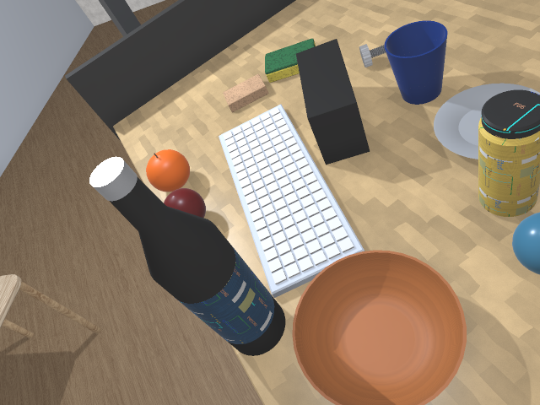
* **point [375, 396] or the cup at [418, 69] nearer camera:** Point [375, 396].
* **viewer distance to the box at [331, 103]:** 590 mm.
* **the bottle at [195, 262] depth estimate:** 372 mm.
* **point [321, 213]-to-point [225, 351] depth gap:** 932 mm.
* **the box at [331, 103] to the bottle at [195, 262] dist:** 327 mm.
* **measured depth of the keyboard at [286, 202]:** 625 mm.
